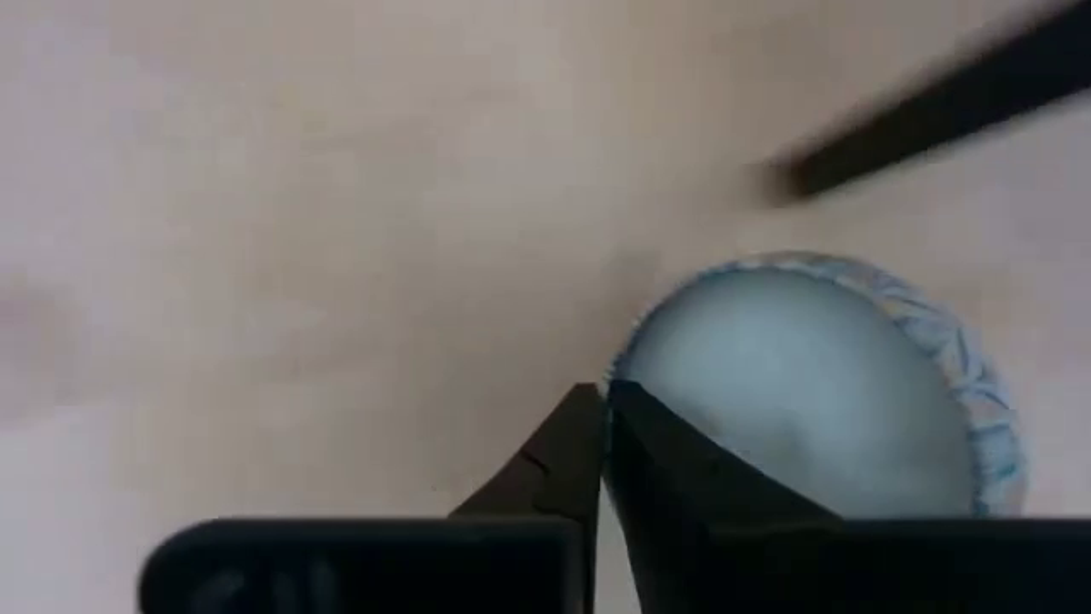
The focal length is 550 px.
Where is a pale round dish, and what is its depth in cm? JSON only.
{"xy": [796, 352], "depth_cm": 12.0}
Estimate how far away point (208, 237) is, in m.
0.123
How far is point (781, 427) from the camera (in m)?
0.120
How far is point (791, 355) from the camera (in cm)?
12.0
